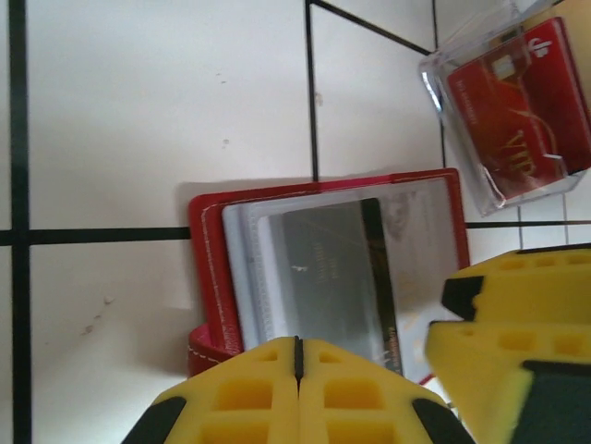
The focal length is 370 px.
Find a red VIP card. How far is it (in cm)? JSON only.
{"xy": [518, 94], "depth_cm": 19.7}
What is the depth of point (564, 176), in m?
0.210
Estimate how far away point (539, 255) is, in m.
0.152
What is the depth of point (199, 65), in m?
0.124
